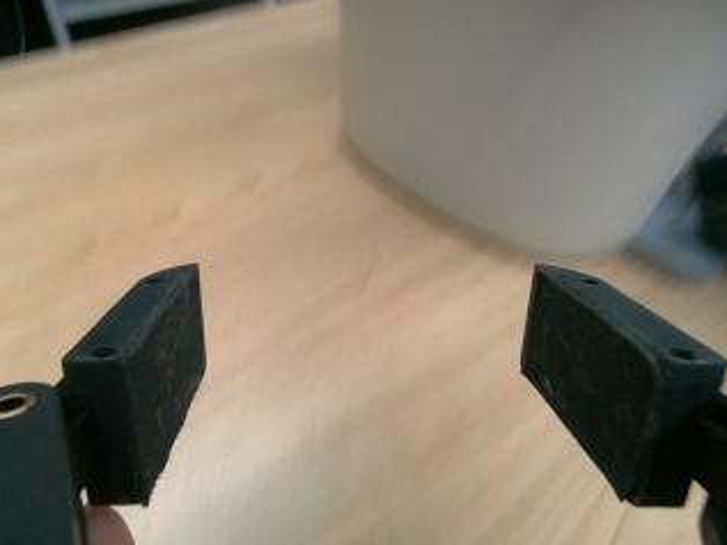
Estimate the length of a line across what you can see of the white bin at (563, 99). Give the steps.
Actual size: about 16.8 cm
Edges: (342, 124), (721, 124)
Apparent size = 721 - 342 = 379 px
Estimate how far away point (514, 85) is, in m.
0.188
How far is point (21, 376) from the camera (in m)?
0.181
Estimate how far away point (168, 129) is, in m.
0.304
